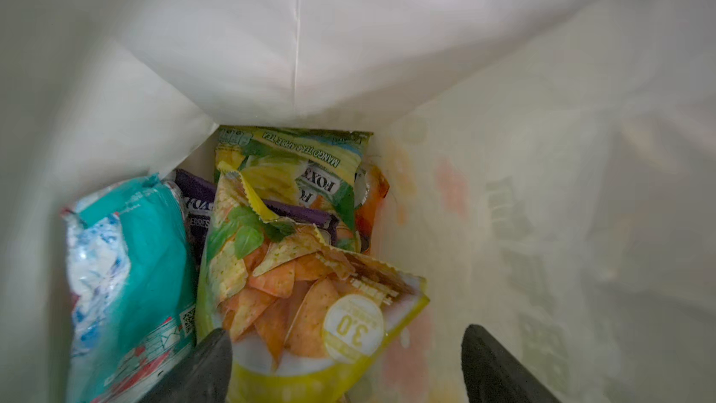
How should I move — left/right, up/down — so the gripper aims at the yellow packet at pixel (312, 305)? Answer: left: 11 millimeters / up: 10 millimeters
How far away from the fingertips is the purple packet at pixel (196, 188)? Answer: 152 millimeters
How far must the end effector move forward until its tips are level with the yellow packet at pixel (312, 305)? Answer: 7 millimeters
